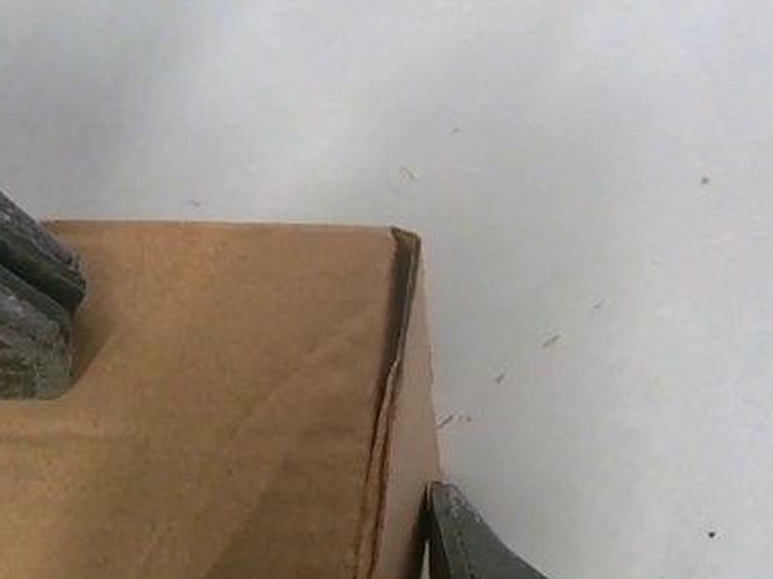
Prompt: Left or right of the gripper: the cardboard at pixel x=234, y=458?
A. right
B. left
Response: B

